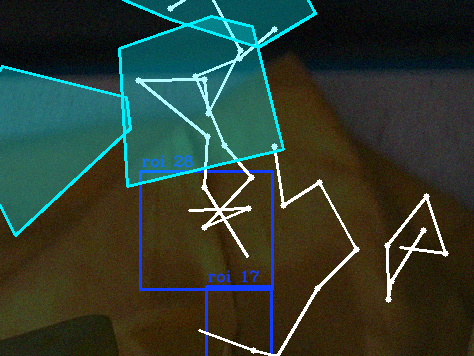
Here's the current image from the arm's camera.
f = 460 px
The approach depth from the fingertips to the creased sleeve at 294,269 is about 10.4 cm.
